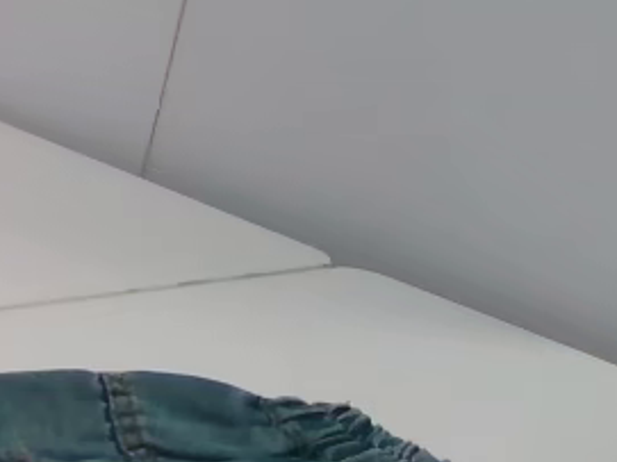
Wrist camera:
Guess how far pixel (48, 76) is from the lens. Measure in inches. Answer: 39.9 inches from the camera.
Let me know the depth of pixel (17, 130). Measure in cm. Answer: Depth: 101.6 centimetres.
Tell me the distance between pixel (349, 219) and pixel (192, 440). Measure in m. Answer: It comes to 0.464 metres.
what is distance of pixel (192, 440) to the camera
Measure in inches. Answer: 17.8 inches or so.
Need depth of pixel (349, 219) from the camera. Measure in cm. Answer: Roughly 90.5 centimetres.
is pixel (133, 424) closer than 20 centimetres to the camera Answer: no
